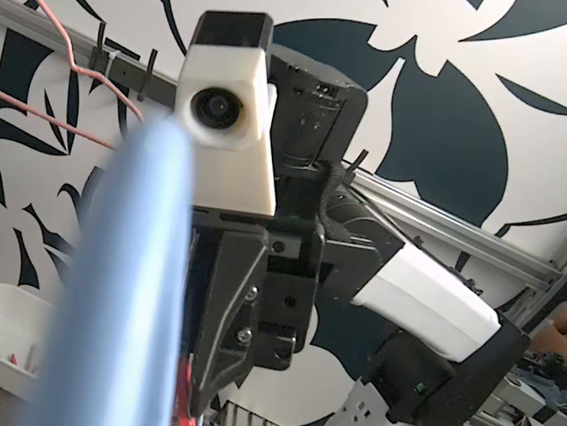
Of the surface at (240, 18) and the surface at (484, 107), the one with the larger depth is the surface at (484, 107).
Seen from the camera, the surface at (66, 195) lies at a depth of 82 cm.
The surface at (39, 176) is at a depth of 80 cm.
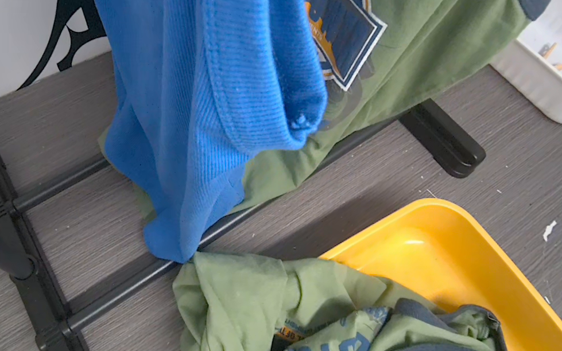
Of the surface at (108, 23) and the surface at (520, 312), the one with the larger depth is the surface at (520, 312).
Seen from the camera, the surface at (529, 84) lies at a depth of 66 cm.
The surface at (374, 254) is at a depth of 50 cm.
